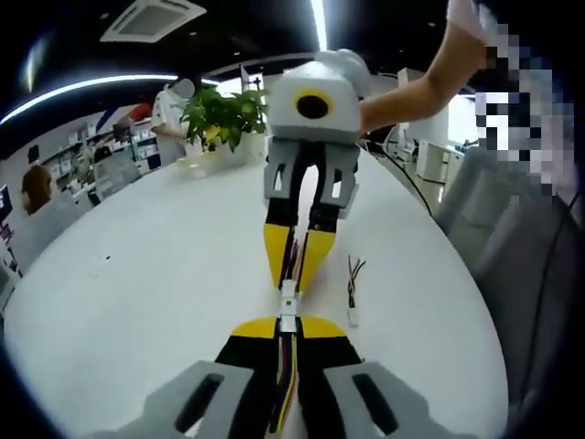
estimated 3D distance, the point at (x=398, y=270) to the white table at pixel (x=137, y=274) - 35.4 cm.
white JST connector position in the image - (x=287, y=322)
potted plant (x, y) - (x=224, y=110)
